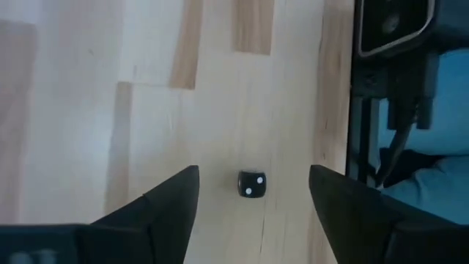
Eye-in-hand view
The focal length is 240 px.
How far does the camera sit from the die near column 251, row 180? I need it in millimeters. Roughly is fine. 133 mm.
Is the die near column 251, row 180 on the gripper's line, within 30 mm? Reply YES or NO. YES.
